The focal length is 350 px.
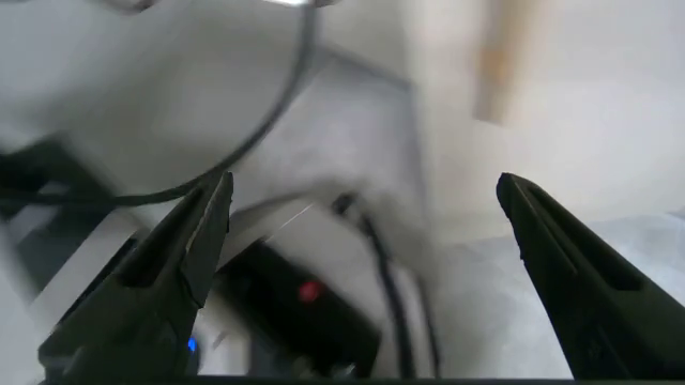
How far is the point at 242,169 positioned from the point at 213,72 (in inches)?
11.68

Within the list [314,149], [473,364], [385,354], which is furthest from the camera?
[314,149]

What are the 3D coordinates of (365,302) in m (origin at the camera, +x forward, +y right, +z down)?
(0.525, 0.034, 0.165)

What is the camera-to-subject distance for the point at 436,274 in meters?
0.737

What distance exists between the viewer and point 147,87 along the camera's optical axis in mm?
659

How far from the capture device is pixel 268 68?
82.9 centimetres

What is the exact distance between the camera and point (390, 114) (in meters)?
0.880

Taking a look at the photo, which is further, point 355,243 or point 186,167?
point 186,167

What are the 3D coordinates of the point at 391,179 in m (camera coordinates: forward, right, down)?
(0.835, 0.115, -0.030)

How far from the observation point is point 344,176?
872 mm

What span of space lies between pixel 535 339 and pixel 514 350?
4.4cm

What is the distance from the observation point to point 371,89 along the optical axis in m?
0.909

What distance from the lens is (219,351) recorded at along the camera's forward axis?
37.0 centimetres

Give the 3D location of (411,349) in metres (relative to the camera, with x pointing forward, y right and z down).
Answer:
(0.499, 0.098, 0.224)

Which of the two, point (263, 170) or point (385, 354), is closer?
point (385, 354)

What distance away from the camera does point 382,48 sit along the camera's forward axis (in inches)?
27.45

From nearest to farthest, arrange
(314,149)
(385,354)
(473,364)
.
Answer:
(385,354) → (473,364) → (314,149)

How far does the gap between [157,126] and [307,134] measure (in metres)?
0.365

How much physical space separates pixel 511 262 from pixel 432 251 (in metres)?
0.152

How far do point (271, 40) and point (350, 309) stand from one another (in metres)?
0.612

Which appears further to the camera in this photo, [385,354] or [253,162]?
[253,162]

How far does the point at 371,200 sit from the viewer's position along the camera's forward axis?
832 mm

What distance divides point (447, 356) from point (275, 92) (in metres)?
0.711
